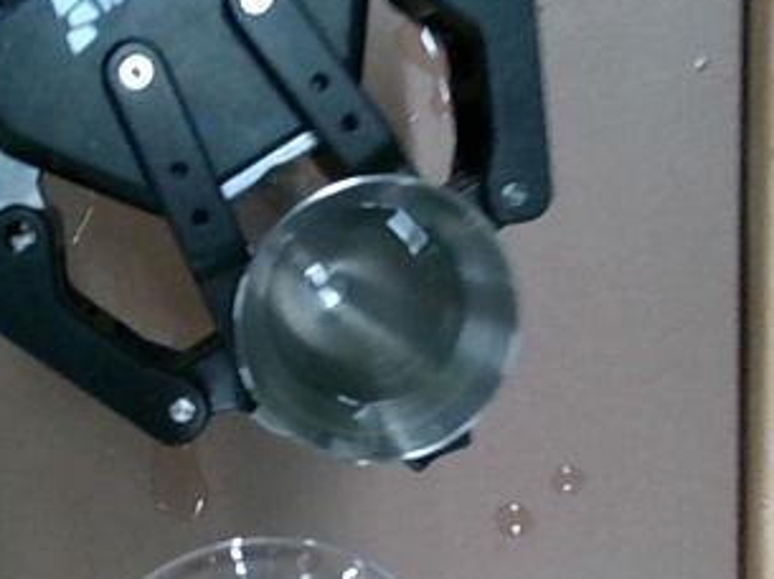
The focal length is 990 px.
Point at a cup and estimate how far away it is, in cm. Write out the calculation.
Location: (369, 316)
Edges: (375, 176), (375, 460)
Size in the image = 460 - 176 = 284 px
Actual size ≈ 4.6 cm
Depth = focal length * actual size / size in the image = 990 * 4.6 / 284 = 16.0 cm
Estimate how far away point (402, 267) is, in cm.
15.5
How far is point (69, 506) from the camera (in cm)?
32.4
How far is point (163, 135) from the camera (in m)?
0.147
